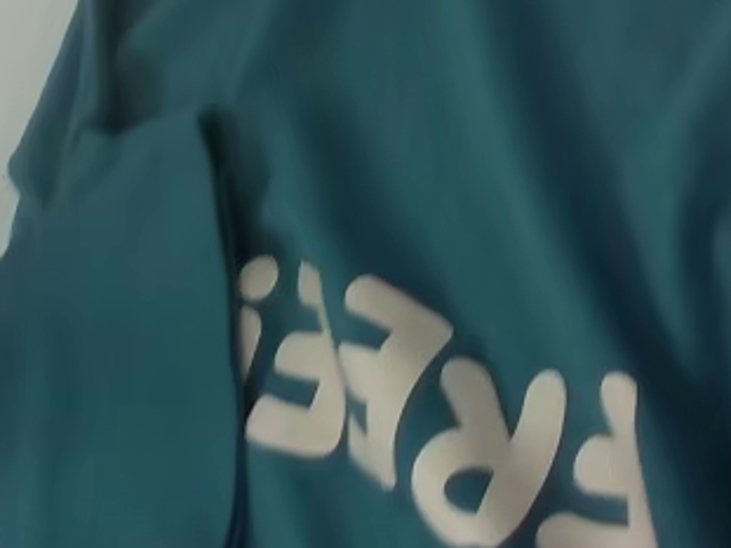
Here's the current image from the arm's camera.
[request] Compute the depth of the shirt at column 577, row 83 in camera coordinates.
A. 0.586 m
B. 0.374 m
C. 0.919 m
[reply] B
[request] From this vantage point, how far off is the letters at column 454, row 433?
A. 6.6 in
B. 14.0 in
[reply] B
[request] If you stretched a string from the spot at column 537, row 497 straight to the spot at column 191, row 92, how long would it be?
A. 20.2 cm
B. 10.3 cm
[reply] A
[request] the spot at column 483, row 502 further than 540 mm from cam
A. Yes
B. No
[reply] B
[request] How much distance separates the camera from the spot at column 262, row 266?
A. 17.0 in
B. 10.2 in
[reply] A
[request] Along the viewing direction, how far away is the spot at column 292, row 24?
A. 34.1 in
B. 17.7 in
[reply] B
